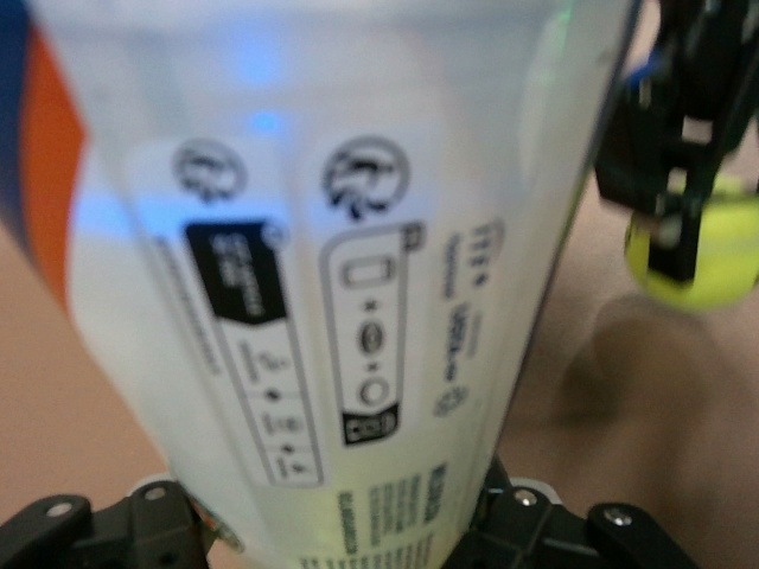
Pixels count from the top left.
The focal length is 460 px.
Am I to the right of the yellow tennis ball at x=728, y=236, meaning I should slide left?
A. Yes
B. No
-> B.
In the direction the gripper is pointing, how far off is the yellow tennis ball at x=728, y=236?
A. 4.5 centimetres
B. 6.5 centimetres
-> A.
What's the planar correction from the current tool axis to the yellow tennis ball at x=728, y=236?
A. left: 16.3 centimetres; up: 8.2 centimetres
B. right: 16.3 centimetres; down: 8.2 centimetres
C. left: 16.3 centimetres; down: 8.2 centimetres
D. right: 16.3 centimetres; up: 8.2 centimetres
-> D.
